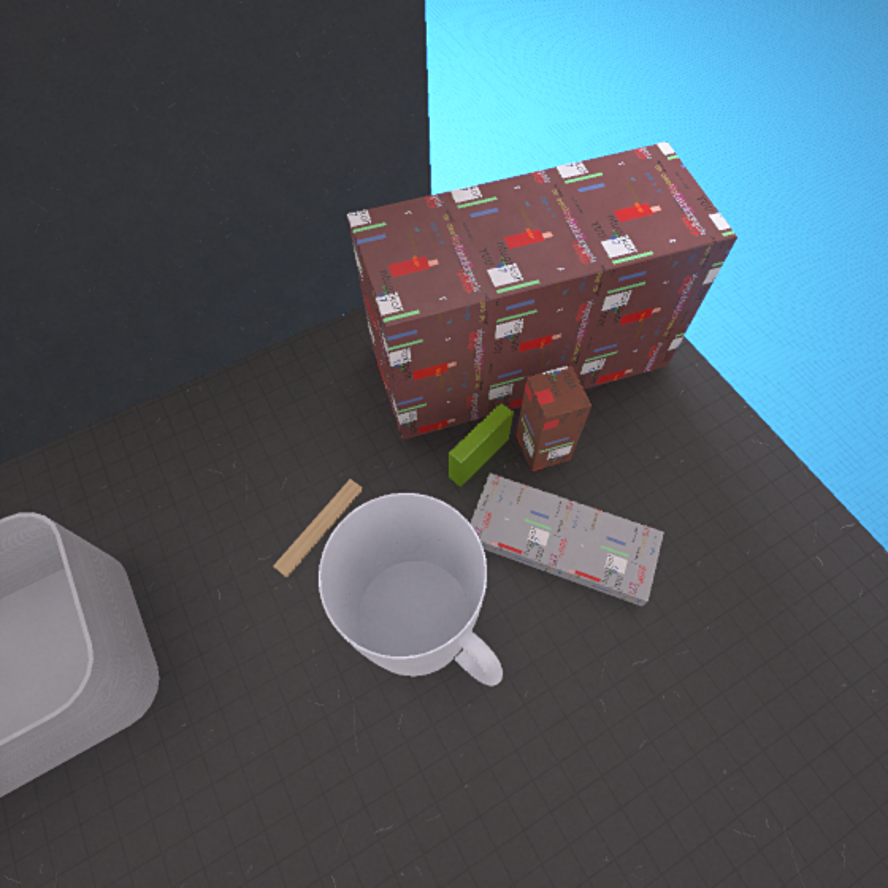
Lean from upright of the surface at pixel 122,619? 0 deg
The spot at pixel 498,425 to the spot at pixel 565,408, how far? 60 mm
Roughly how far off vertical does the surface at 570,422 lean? 0 deg
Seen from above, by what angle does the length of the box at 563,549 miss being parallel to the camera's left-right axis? 21 deg
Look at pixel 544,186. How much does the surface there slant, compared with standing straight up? 90 deg
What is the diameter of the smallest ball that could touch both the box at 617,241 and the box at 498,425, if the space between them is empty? 15 mm
